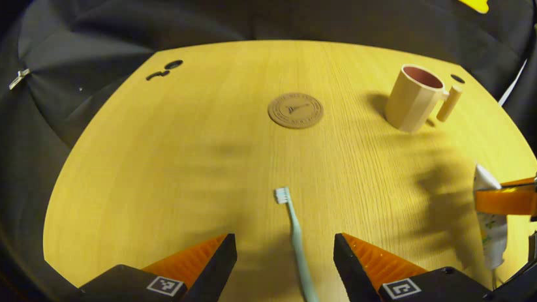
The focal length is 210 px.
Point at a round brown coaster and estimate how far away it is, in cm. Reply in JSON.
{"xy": [295, 110], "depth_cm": 36.9}
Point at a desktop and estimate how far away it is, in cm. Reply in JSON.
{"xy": [165, 167], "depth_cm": 28.6}
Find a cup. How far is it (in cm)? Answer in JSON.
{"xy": [416, 96], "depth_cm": 27.8}
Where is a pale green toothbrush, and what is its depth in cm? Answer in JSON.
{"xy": [299, 248], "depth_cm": 21.0}
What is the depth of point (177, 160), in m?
0.29
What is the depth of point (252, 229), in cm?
23.3
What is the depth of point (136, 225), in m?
0.22
